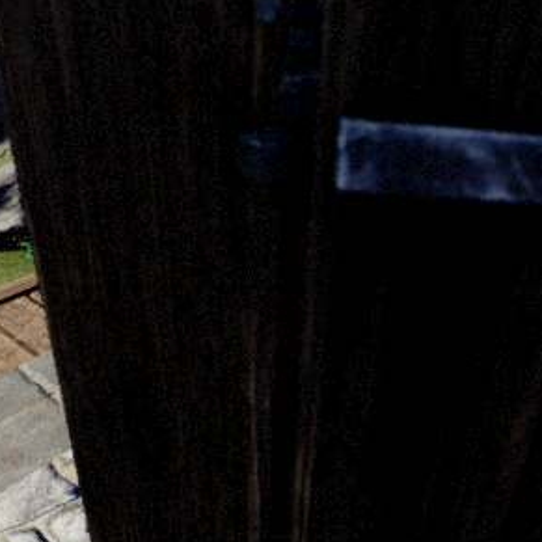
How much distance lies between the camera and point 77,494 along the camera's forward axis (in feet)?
7.52

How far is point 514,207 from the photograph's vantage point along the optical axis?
0.83 feet

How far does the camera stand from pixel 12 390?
108 inches

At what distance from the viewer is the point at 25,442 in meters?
2.49

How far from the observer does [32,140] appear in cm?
62

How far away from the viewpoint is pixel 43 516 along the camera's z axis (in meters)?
2.22

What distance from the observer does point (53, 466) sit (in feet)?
7.88

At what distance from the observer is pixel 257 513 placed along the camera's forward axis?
1.98 ft
